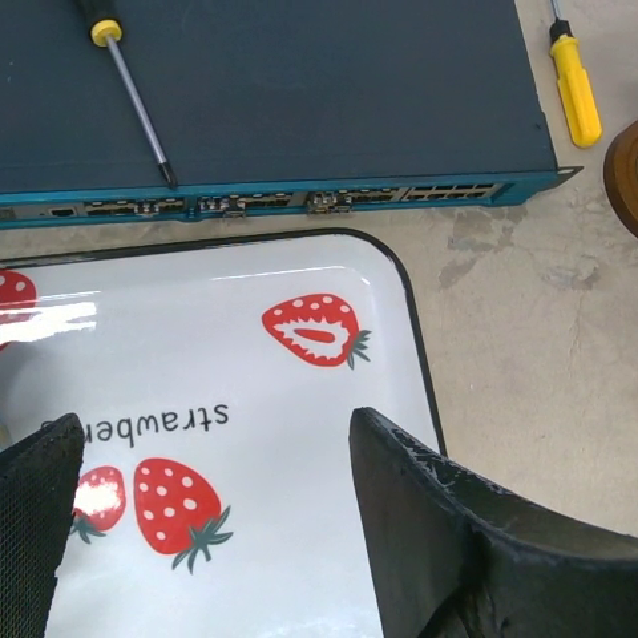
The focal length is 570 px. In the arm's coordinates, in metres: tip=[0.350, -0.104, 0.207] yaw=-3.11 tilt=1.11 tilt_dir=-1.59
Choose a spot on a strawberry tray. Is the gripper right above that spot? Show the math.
Strawberry tray: at (212, 346)
Spot straight below the gripper: (198, 457)
Offset right in the image ≈ 0.006 m
Offset up in the image ≈ 0.065 m
Image right, in the arm's axes = (cos(yaw), sin(yaw)) = (cos(-3.11), sin(-3.11)) = (-1.000, -0.032)
Image up, in the arm's axes = (-sin(yaw), cos(yaw)) = (0.032, -1.000)
Move = offset right · image right + offset up · image up = 0.006 · (-1.000, -0.032) + 0.065 · (0.032, -1.000) = (-0.004, -0.065) m
Target = tip + move = (0.350, -0.104) + (-0.004, -0.065) = (0.346, -0.169) m
Length of the move = √((-0.004)² + (-0.065)²) = 0.065 m
Lined up (within 0.02 m)? 0.065 ≥ 0.02, so no
